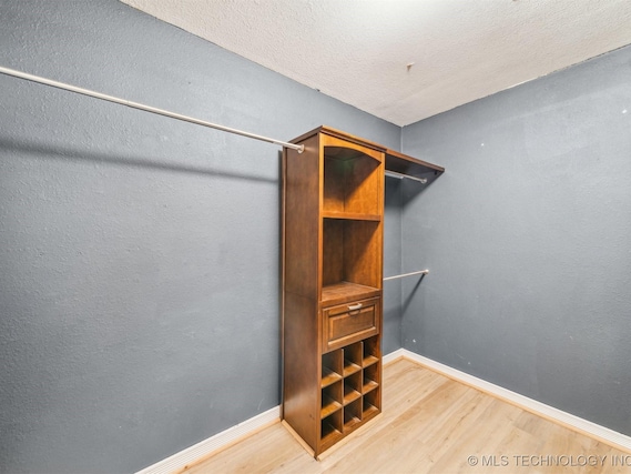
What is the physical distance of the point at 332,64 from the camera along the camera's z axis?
62.6 inches

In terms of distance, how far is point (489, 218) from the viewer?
1.97m

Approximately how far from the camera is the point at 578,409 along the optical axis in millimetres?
1591

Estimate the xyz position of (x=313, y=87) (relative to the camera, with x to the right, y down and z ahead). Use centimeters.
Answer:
(-2, -109, 183)

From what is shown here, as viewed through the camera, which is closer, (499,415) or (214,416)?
(214,416)

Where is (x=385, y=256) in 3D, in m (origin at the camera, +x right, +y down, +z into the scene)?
(0.66, 0.19, 2.39)

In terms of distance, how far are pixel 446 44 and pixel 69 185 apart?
2018 mm

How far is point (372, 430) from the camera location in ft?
5.12

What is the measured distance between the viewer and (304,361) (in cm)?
145

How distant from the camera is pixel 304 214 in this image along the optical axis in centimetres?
144

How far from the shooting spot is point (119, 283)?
3.77ft

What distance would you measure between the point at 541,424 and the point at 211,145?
2.68 meters

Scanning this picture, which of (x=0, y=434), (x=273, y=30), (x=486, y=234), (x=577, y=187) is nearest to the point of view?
(x=0, y=434)

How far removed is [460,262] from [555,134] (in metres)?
1.07

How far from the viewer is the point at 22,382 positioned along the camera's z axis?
38.2 inches

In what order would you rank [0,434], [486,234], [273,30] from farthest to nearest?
[486,234]
[273,30]
[0,434]

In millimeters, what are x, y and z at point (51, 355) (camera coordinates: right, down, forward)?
(-1076, 483, 1017)

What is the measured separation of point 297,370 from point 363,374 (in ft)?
1.44

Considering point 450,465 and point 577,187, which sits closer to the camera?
point 450,465

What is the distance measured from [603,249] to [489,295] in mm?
702

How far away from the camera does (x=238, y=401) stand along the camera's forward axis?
150 cm

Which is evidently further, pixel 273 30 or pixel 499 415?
pixel 499 415

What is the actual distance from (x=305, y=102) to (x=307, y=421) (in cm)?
205
